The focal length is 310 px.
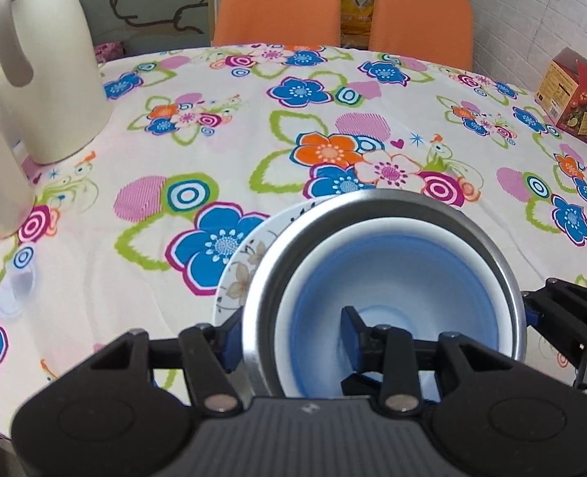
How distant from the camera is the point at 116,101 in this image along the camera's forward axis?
1.169ft

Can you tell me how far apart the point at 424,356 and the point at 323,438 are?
0.056 m

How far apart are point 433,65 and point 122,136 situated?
54.5 centimetres

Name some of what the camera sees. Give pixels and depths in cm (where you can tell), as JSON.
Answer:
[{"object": "line-drawn cartoon animal", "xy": [150, 0], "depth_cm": 101.6}, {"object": "yellow printed bag", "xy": [354, 0], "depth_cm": 95.6}, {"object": "shiny stainless-steel bowl", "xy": [386, 207], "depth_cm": 14.5}, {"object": "white painted brick wall", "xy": [552, 17]}]

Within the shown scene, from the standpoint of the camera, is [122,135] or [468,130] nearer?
[122,135]

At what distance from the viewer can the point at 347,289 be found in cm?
14.9

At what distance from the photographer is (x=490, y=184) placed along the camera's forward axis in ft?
0.980

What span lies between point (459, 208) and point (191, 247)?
250 mm

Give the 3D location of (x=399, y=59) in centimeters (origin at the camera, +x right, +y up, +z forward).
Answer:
(18.8, 32.8, 47.2)

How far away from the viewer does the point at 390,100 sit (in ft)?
1.234

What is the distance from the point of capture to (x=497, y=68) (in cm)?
82.1

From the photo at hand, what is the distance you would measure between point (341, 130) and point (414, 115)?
0.118 m

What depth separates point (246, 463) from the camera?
0.144 feet

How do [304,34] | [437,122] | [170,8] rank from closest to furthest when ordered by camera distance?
[437,122] < [304,34] < [170,8]

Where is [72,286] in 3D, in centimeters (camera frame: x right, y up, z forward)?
(-18.5, -4.0, 20.5)

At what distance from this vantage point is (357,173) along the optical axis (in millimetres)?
290

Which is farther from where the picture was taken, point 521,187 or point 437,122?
point 437,122

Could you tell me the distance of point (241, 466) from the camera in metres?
0.043
